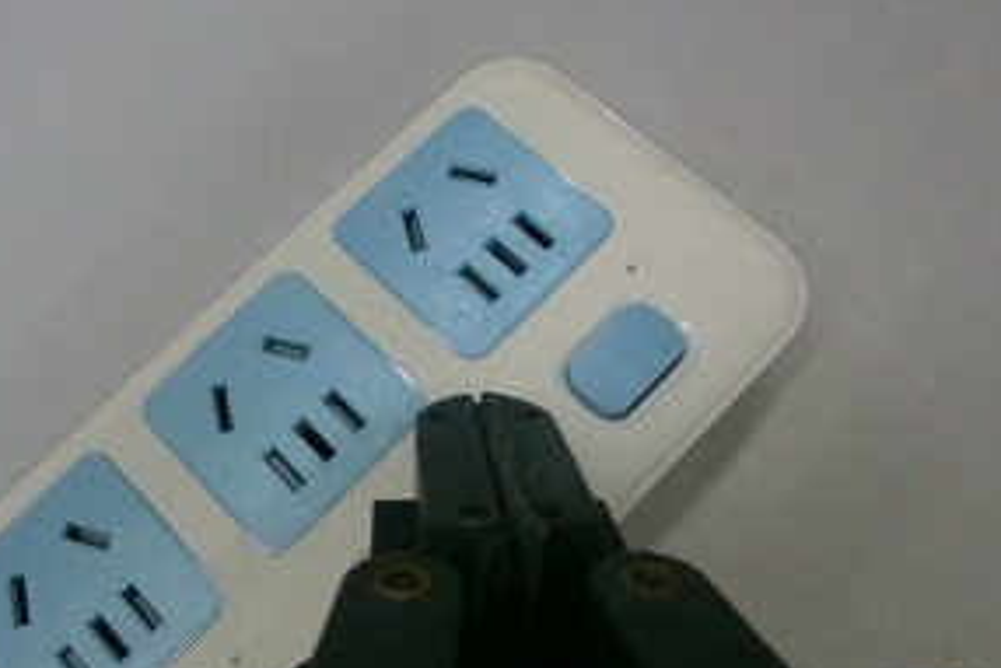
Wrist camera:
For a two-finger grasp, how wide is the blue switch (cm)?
1.3 centimetres
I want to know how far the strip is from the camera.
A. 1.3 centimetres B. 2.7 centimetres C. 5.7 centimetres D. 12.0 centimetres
D.
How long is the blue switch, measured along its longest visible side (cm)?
1.8 centimetres
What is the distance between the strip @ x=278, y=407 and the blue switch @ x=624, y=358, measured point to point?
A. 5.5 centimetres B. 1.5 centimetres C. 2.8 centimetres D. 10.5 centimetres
A.
